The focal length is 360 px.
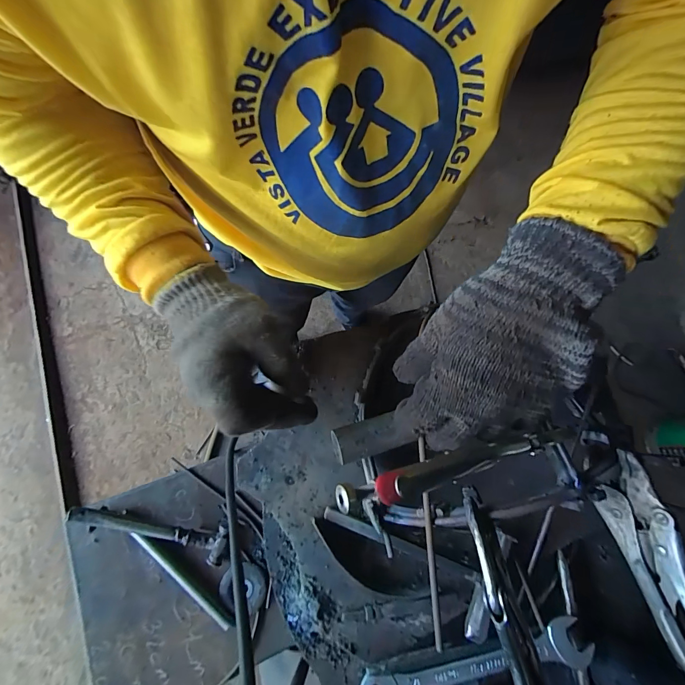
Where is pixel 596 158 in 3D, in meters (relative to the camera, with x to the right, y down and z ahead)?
(0.158, -0.114, 0.222)

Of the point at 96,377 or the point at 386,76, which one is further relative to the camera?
the point at 96,377

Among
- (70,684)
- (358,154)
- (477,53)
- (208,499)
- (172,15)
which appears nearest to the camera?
(172,15)

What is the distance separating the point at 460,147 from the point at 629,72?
0.331 ft

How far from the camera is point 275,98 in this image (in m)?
0.21

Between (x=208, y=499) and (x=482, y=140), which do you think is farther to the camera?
(x=208, y=499)

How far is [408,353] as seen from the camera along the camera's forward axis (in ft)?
0.94

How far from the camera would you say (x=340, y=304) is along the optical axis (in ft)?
3.65

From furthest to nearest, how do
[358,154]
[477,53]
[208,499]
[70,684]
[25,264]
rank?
[25,264], [70,684], [208,499], [358,154], [477,53]

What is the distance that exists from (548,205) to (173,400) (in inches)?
45.71

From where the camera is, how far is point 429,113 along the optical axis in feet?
0.76

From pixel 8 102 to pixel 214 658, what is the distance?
2.334 feet

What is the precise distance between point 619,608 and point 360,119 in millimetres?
523

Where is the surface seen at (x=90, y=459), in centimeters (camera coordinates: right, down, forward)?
(-74.2, 34.6, 105.2)

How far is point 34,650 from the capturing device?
0.92 metres

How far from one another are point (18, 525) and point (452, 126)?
1396 mm

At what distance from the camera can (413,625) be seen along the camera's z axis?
32.9cm

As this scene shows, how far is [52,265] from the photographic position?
118.7cm

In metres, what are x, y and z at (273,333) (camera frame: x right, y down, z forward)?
(-0.051, -0.006, 0.263)

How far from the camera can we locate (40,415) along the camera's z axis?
42.64 inches

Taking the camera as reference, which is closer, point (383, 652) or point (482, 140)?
point (482, 140)

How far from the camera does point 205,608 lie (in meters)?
0.55

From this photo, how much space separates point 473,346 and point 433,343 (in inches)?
1.55
